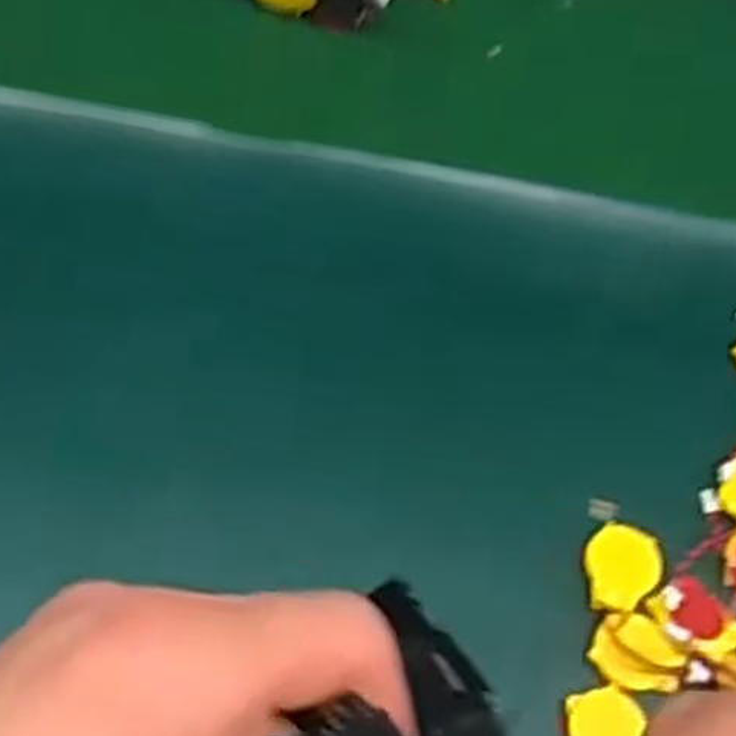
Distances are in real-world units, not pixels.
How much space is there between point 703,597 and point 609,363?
0.258 feet

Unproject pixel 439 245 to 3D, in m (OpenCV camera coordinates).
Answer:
(0.023, -0.039, 0.361)

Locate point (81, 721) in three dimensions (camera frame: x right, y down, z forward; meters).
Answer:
(-0.044, 0.054, 0.172)

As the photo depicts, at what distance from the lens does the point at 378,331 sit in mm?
359

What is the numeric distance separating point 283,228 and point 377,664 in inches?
6.74

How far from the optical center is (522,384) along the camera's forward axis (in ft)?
1.187

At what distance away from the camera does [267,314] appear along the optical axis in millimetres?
352

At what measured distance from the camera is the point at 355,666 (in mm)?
208

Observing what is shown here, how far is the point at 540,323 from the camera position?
0.362 metres

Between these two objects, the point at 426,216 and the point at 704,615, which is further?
the point at 426,216

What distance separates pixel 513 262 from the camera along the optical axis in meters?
0.364

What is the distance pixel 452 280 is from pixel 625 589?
108 mm

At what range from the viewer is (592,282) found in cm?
36.5

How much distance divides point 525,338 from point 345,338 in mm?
57

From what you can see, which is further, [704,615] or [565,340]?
[565,340]

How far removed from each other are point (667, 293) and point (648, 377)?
0.029m

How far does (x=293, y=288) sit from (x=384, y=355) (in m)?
0.036

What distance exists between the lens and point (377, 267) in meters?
0.357

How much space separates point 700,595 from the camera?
1.030 ft

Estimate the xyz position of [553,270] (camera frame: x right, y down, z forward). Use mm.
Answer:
(59, -31, 365)

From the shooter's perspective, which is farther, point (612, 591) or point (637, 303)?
point (637, 303)
